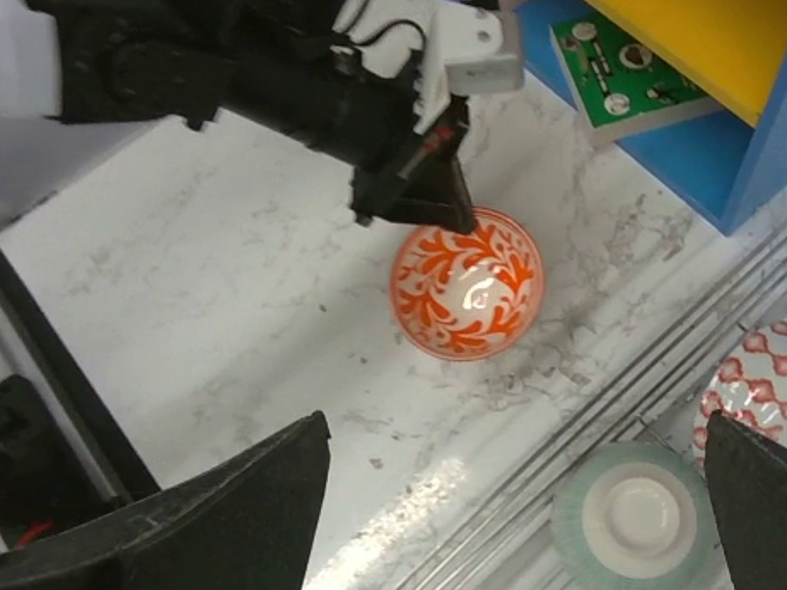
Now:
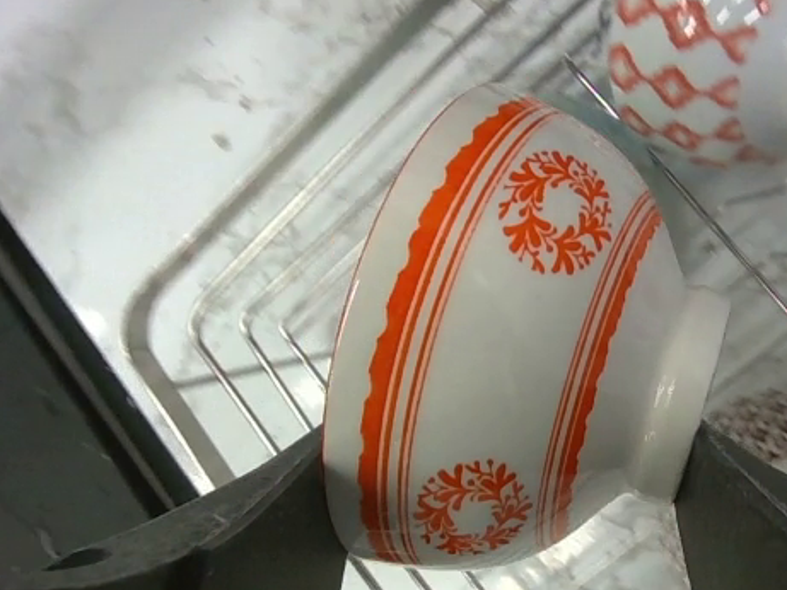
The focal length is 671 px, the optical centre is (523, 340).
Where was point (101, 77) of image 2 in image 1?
[280, 415]
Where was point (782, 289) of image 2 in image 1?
out of view
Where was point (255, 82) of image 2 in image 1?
[405, 422]
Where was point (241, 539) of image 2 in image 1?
on the gripper
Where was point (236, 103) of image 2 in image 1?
[390, 436]
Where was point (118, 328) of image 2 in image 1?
out of view
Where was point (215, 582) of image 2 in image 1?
on the gripper
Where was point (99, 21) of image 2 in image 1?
[282, 376]
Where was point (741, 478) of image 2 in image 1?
on the gripper
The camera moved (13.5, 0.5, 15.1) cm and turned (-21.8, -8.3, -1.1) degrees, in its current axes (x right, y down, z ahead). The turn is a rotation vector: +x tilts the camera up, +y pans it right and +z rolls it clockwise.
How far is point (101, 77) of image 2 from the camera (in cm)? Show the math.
In image 1: (280, 415)
Lens distortion: small
Corrected for the turn = (280, 415) rotated by (21.8, 8.3, 1.1) degrees = (381, 153)
Parallax in x = 381 - 101 = 280 px
Pixels from centre = 381 - 523 = -142 px
Depth = (focal length * move right - pixels from centre * move ahead) / parallax = (671 * 13.5 - (-142) * 15.1) / 280 = (9058.5 - (-2144.2)) / 280 = 11202.7 / 280 = 40.0 cm
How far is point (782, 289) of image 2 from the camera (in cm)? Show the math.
In image 1: out of view, so can't triangulate
Depth ≈ 31.2 cm
